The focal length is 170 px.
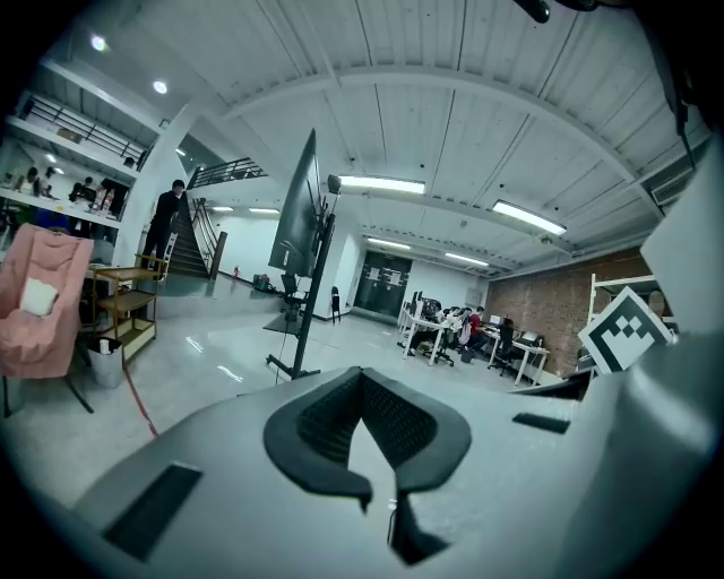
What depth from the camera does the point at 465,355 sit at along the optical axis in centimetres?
338.5

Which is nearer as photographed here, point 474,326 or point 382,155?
point 382,155

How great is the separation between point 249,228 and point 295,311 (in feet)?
16.199

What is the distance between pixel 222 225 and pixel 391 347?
6.694m

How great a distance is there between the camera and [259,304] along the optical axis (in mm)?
3204

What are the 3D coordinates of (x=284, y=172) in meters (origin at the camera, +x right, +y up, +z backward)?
(-1.415, 2.171, -2.708)

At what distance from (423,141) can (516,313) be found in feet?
15.930

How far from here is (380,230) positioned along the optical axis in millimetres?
4804

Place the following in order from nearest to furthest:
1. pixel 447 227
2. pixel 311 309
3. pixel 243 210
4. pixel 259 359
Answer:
pixel 311 309
pixel 259 359
pixel 447 227
pixel 243 210

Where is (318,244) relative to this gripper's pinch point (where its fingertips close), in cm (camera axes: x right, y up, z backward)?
(-33.2, 39.0, -118.5)

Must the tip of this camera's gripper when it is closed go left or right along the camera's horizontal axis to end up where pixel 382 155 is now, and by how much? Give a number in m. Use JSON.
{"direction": "right", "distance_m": 0.303}

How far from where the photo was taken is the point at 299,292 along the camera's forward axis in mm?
3870

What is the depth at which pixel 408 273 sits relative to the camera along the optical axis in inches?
210.78

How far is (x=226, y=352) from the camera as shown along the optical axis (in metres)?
1.466

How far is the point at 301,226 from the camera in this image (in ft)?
2.737

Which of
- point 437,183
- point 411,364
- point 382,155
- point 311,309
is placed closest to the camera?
point 311,309

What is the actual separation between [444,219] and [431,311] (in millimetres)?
1992

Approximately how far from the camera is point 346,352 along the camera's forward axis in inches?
100.50

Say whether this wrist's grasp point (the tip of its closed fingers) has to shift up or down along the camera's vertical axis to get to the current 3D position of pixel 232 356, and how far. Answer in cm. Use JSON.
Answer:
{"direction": "down", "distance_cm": 65.1}

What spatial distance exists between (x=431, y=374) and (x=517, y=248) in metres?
3.649

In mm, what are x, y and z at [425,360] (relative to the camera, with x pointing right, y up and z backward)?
(1267, -1396, -3034)

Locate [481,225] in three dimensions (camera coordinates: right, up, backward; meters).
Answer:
(2.481, 1.277, -2.967)

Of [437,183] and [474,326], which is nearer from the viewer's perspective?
[437,183]

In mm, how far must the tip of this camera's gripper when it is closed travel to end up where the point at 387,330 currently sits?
5082

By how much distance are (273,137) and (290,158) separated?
0.499m

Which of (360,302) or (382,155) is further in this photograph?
(360,302)

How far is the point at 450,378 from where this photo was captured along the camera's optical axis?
7.811ft
